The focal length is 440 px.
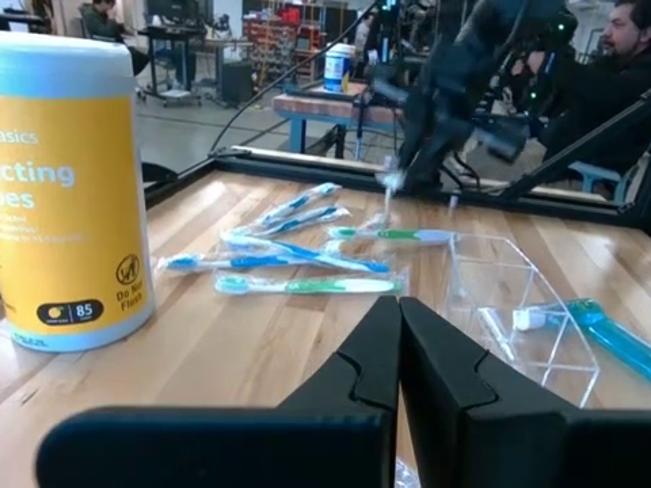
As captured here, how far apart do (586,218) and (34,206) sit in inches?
28.64

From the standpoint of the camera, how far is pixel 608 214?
681 millimetres

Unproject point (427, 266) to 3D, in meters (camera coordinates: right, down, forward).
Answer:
(0.106, 0.023, 0.449)

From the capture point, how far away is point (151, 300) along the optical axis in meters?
0.350

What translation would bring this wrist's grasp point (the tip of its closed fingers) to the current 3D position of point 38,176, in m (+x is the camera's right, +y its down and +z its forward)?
(-0.190, -0.060, 0.166)

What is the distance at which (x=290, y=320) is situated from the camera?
35.3cm

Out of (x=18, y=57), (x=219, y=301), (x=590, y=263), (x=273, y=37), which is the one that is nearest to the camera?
(x=18, y=57)

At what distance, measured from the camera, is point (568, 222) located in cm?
67.1

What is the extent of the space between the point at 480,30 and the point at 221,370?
0.381 metres

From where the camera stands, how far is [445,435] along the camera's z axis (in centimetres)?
6.5

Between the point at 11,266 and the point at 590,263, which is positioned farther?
the point at 590,263

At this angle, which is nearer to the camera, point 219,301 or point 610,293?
point 219,301

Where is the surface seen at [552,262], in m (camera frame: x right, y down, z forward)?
(0.288, 0.023, 0.537)

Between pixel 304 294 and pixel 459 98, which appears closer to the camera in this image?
pixel 304 294

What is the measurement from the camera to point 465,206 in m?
0.683

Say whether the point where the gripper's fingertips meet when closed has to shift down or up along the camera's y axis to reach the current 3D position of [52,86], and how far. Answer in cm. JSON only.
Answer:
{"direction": "up", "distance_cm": 11.2}

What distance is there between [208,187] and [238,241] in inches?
8.09

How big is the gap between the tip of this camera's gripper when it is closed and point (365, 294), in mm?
286

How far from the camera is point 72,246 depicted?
297 millimetres

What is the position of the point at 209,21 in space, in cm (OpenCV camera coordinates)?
(-113.1, -218.9, 438.3)

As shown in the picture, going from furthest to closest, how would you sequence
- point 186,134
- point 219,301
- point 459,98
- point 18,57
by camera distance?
point 186,134
point 459,98
point 219,301
point 18,57

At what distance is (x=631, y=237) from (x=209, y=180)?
0.642 meters

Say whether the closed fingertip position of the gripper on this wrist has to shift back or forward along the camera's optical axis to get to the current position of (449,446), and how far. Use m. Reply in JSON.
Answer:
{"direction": "back", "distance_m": 0.044}

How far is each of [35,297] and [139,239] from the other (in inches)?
2.88

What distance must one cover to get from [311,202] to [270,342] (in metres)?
0.311

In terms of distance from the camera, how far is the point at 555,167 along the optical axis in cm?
69.1

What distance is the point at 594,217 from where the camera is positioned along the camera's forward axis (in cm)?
68.5
